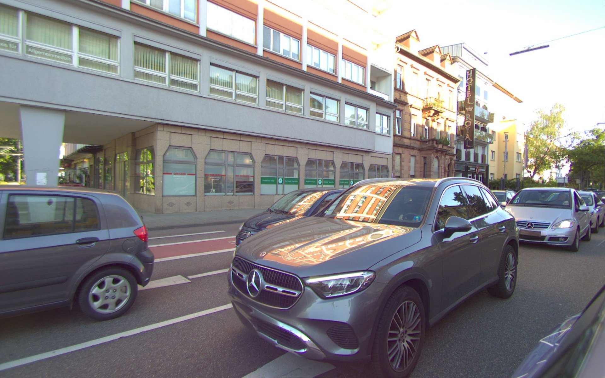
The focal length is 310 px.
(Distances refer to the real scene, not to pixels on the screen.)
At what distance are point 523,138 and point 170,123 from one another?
50956 millimetres

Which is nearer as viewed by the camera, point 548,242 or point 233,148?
point 548,242

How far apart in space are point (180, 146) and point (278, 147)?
19.1 ft

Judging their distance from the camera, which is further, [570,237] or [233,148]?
[233,148]

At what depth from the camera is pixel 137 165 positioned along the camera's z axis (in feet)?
56.9

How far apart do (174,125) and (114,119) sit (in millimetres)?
2448

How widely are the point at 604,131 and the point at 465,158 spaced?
71.4 feet

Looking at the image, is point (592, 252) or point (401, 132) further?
point (401, 132)

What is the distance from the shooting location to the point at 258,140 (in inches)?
694

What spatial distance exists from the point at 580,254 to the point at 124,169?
20.2m

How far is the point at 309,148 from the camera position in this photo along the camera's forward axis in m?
20.4

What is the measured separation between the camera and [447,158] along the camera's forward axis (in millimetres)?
33934

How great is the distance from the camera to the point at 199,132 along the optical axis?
15.4m

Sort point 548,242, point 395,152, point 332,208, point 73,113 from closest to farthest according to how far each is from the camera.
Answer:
point 332,208, point 548,242, point 73,113, point 395,152

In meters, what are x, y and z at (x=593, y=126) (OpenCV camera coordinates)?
(40.16, -7.67, 42.59)

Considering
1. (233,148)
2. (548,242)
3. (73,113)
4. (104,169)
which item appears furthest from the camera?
(104,169)

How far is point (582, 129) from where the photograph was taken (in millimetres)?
45136

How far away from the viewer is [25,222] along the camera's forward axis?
405 cm

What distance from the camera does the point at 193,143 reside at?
49.9 ft

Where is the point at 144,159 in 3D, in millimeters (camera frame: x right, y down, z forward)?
(-7887, -1255, 16003)

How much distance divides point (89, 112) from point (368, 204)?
12406 mm

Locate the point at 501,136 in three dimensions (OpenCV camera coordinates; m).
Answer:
(29.49, -6.89, 45.43)

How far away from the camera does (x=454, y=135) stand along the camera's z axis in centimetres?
3509
